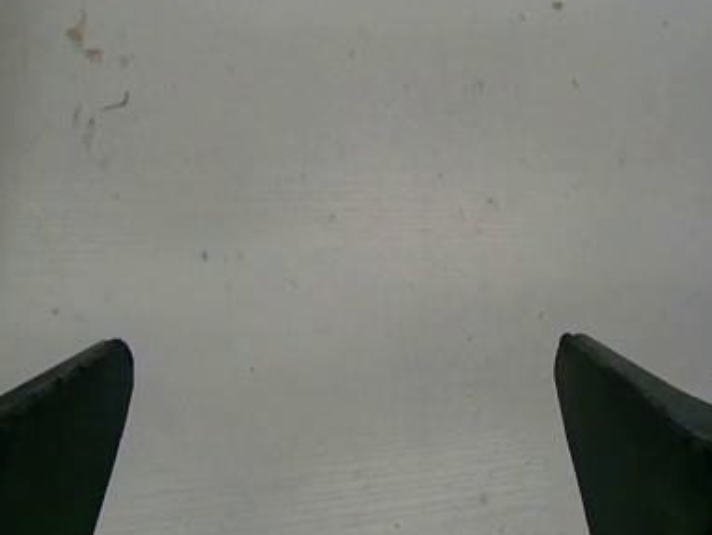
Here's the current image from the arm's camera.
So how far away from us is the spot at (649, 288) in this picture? 42.2 centimeters
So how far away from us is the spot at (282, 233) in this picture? 38.7 centimeters
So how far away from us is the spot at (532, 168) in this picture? 41.1 centimeters
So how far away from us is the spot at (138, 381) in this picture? 37.4 centimeters
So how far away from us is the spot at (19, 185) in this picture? 36.6 centimeters
